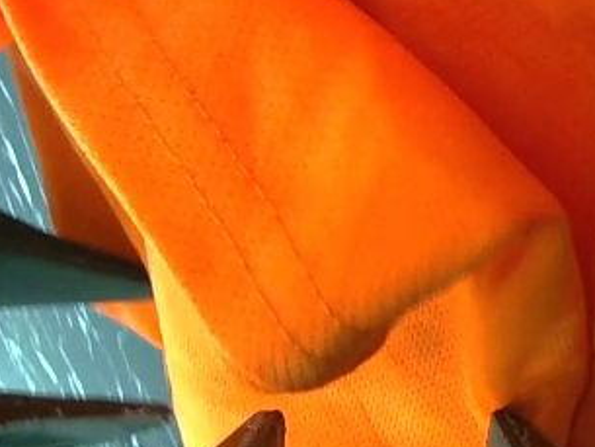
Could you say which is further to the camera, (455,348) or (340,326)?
(455,348)

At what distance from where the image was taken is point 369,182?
10.7cm

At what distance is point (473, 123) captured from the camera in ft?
0.35

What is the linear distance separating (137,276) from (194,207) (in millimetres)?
134

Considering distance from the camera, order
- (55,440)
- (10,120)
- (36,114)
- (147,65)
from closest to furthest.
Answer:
(147,65) < (55,440) < (36,114) < (10,120)

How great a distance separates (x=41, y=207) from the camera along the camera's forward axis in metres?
0.35

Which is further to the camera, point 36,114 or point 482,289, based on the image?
point 36,114

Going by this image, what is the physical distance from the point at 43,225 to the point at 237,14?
0.27m

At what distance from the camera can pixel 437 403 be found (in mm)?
137

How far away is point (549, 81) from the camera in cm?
10.6

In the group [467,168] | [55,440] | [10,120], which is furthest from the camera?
[10,120]

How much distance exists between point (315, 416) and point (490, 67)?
81mm

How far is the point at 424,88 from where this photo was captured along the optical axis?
0.11 meters

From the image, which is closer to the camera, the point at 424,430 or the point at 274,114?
the point at 274,114

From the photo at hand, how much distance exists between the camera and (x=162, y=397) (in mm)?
331

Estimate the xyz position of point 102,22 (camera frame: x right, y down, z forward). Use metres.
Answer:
(-0.030, -0.031, 0.129)

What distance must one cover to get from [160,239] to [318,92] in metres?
0.03

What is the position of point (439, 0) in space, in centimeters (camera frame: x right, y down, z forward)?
(2.1, -3.3, 11.7)

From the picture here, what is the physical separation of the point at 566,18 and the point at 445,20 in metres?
0.02

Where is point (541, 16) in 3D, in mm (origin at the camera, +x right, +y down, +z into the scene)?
(33, -28, 104)

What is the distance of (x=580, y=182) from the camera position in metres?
0.10

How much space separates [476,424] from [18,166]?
10.85 inches

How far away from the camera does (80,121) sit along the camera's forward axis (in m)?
0.12
